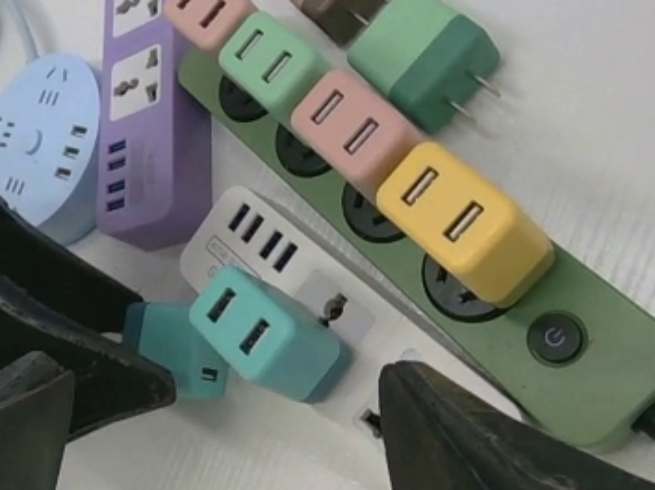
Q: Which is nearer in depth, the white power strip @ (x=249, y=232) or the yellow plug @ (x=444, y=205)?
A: yellow plug
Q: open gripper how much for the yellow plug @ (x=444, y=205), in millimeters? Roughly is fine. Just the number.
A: 25
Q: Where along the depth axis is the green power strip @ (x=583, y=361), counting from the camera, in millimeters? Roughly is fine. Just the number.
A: 219
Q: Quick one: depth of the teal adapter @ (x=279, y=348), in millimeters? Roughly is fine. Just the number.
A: 228
